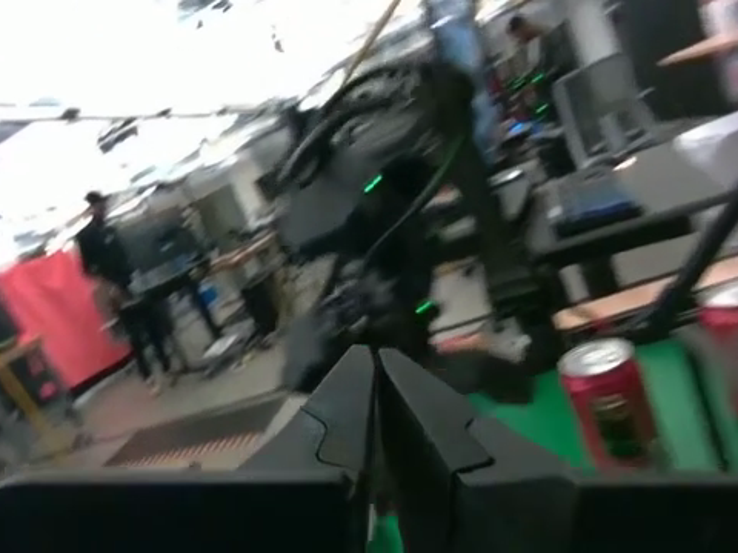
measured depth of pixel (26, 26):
3.31 m.
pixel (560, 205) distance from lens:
1.09 m.
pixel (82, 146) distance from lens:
4.85 m.
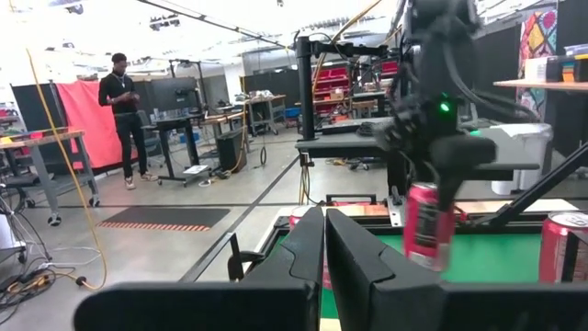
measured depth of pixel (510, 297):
0.03 m.
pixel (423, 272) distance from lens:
0.06 m.
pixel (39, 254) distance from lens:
2.68 m.
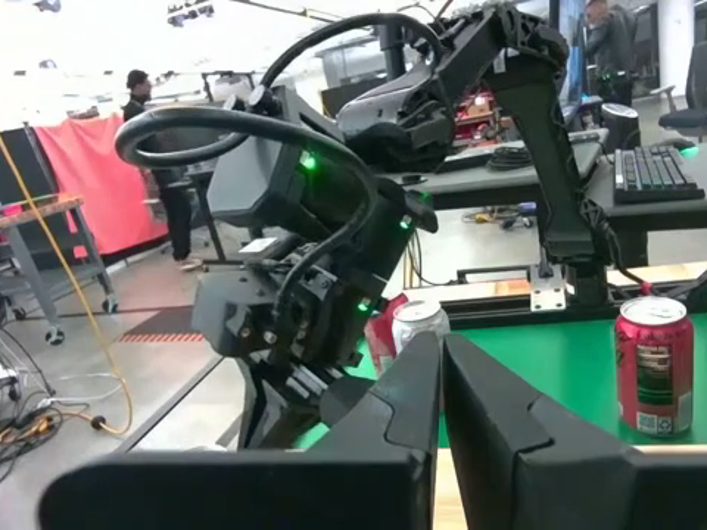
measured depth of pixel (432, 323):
0.52 m.
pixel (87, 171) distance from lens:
5.13 m.
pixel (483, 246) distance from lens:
3.41 m.
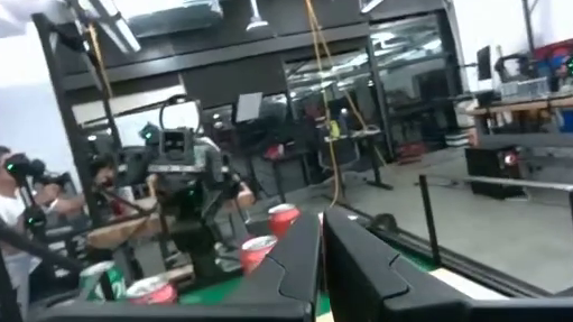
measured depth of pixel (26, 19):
3.36 m.
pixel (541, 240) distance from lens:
2.21 m.
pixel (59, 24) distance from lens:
3.44 m.
